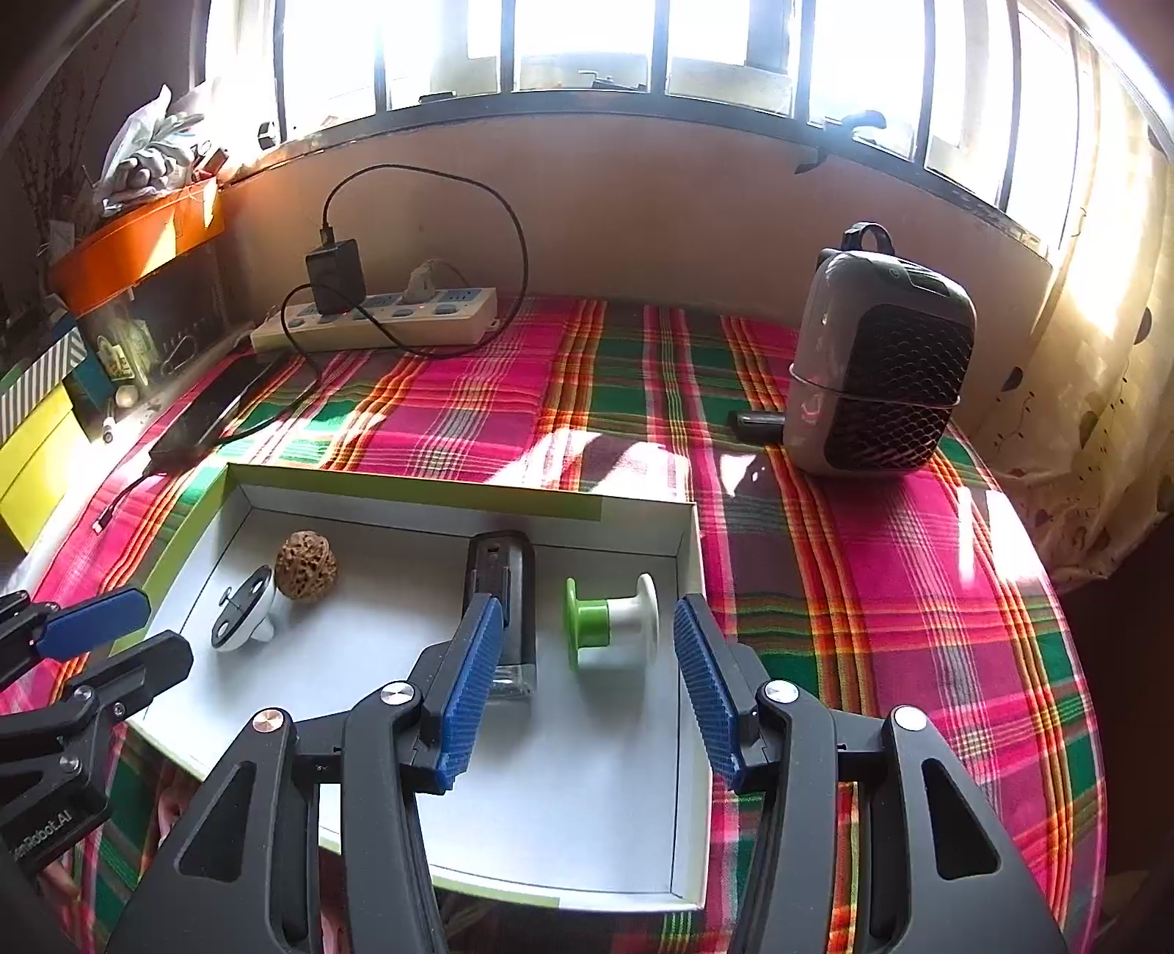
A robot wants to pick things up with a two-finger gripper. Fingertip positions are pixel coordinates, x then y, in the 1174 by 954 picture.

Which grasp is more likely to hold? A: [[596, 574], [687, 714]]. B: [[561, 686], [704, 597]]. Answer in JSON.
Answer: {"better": "A", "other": "blocked"}

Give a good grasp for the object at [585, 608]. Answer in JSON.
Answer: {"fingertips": [[538, 646], [674, 636]]}

